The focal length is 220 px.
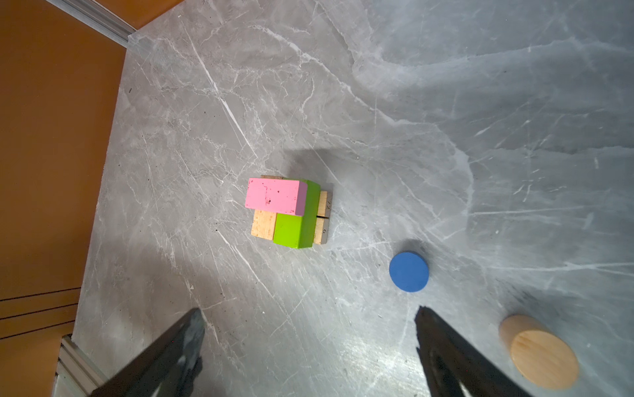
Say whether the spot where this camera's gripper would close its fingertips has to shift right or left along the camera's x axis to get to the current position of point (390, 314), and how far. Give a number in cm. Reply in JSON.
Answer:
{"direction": "right", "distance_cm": 7.3}

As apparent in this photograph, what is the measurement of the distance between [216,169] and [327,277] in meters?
0.23

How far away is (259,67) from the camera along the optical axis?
323 mm

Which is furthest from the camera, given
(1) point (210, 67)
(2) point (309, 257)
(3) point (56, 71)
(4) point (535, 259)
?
(3) point (56, 71)

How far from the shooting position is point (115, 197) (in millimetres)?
491

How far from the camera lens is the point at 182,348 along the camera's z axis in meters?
0.08

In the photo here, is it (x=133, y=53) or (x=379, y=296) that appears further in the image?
(x=133, y=53)

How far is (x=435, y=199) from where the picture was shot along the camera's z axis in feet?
0.63

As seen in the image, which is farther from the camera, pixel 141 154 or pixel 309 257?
pixel 141 154

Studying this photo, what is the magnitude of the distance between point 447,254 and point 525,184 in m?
0.07

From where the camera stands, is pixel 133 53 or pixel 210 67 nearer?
pixel 210 67

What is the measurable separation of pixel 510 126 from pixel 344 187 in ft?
0.47

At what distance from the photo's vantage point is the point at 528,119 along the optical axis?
170 millimetres

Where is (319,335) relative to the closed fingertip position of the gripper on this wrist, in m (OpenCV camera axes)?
(0.011, 0.086, 0.132)

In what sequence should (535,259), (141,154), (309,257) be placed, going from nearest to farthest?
(535,259) < (309,257) < (141,154)

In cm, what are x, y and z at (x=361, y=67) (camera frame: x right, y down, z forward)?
(5.6, -12.8, 24.5)

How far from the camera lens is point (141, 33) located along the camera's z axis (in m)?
0.54

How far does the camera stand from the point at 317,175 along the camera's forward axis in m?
0.25

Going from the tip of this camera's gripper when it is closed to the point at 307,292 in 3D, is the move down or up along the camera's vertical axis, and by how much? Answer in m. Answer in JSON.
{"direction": "down", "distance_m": 0.050}

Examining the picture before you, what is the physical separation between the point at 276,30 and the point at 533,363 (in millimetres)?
403

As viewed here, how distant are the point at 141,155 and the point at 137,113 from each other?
10.5 cm

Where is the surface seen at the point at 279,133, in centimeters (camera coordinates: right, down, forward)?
(-4.0, -7.2, 28.9)

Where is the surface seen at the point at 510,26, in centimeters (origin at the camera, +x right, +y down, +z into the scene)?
(16.7, -12.9, 18.4)

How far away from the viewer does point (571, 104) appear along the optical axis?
0.16 m

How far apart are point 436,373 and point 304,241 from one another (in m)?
0.14

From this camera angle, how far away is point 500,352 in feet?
0.53

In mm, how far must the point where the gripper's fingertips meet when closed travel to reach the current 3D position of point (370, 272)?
132
